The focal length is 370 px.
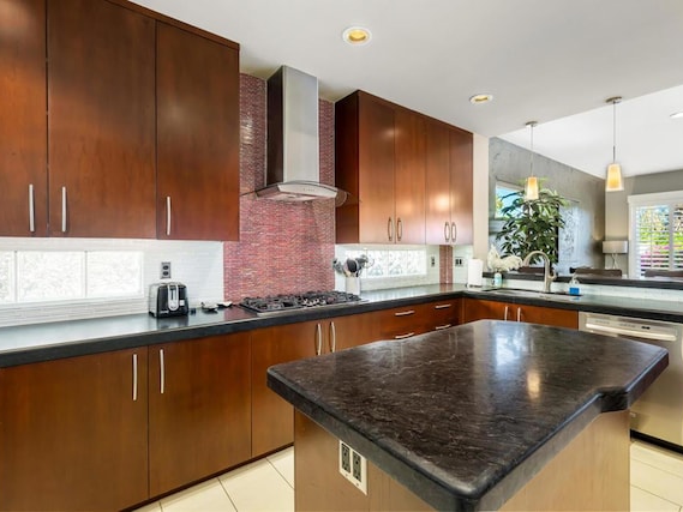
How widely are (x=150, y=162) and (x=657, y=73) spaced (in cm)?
345

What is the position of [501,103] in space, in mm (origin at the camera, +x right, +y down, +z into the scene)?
(1405, -1338, 3169)

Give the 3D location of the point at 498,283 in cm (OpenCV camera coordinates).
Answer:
(160, 28, 367)

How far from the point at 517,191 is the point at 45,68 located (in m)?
4.98

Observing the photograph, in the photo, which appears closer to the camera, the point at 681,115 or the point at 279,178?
the point at 279,178

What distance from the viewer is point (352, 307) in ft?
8.38

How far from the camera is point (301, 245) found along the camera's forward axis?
3014 mm

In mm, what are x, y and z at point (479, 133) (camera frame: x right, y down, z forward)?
(1541, -1363, 4027)

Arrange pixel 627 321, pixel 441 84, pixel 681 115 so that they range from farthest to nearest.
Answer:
pixel 681 115 → pixel 441 84 → pixel 627 321

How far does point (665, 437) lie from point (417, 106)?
9.98 ft

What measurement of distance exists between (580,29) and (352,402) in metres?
2.46

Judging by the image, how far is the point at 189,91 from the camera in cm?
217

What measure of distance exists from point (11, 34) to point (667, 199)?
888 centimetres

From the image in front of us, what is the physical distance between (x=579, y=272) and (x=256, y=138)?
12.4ft

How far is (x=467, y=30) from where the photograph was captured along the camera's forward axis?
6.98 ft

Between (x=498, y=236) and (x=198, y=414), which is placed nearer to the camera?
(x=198, y=414)

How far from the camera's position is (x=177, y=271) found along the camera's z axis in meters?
2.41

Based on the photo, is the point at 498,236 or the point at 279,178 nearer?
the point at 279,178

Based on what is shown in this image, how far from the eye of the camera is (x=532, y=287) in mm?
3496

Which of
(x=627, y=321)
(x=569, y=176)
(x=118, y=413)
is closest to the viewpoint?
(x=118, y=413)

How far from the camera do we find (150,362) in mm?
1805

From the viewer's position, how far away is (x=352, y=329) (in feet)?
8.45

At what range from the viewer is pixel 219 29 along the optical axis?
2177 mm
